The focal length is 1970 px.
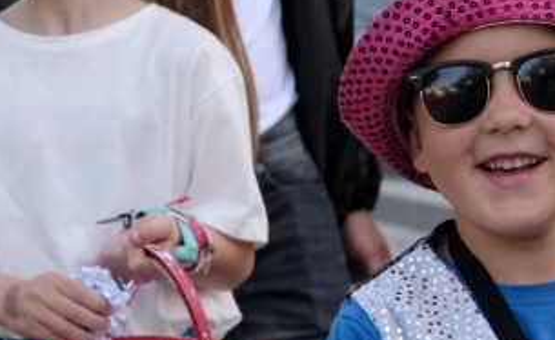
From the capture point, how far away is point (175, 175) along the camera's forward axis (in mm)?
3287

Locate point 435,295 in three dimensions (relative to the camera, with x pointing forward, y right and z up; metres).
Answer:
(2.35, 0.19, -0.15)

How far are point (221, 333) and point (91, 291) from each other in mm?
434

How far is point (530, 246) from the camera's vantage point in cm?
239

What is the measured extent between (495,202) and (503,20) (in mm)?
213

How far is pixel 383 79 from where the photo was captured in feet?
7.89

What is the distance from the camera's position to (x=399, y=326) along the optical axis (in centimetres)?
232

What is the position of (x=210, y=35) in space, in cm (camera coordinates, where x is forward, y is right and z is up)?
(340, -12, 23)

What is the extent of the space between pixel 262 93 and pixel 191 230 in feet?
2.64

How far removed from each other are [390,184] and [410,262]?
10374 mm

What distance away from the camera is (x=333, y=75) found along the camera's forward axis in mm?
3908

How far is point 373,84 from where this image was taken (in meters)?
2.42

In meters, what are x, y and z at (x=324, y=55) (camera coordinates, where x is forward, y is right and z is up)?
(3.91, 0.09, 0.23)

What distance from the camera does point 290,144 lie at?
388 cm

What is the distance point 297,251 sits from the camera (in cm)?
379

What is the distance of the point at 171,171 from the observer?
327cm

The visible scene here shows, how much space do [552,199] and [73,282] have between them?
3.08ft
